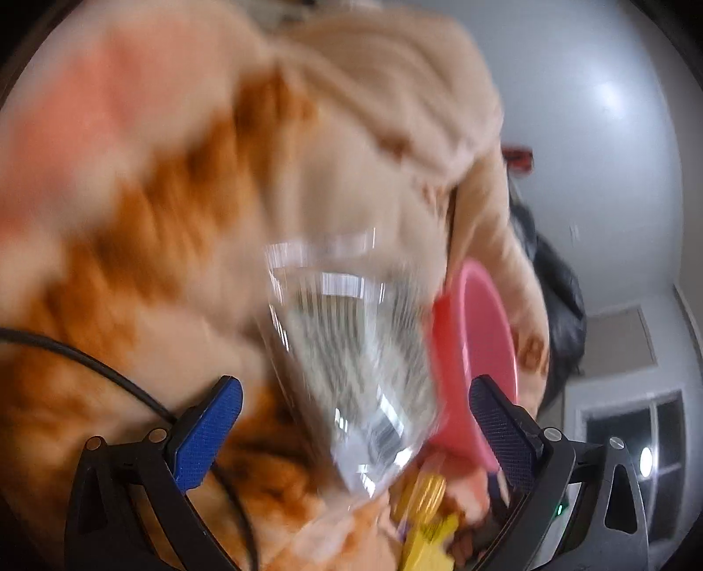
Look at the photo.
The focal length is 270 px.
Input: the spot at pixel (283, 157) or the spot at pixel (461, 511) nearer to camera
Output: The spot at pixel (283, 157)
Input: How much more remote from the camera is the spot at pixel (537, 325) than the spot at pixel (303, 122)?
Output: About 355 mm
Input: The spot at pixel (537, 325) from the spot at pixel (505, 104), distance?
Output: About 1984 mm
Input: From where this photo was taken, how far away is the spot at pixel (505, 104)?
Output: About 1443 mm
Input: Could you check which is nearer to the camera, the spot at pixel (409, 170) or the spot at pixel (475, 156)?
Output: The spot at pixel (409, 170)
Input: What's the 3D distance the spot at pixel (475, 156) to the spot at pixel (461, 511)?
Output: About 518 mm
